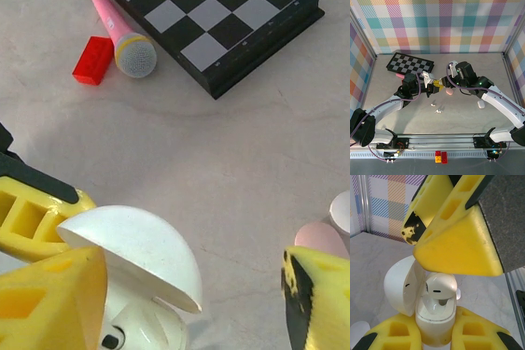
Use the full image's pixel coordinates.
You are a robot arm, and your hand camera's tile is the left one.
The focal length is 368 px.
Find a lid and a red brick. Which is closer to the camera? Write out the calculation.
Lid: pixel (140, 252), depth ≈ 9.5 cm
Red brick: pixel (90, 60), depth ≈ 47.5 cm
Compare the depths: 9.5 < 47.5
Closer: lid
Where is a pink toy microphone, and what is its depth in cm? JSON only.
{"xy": [122, 42], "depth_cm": 44.2}
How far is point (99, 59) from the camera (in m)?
0.48
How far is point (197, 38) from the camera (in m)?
0.43
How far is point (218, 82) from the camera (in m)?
0.42
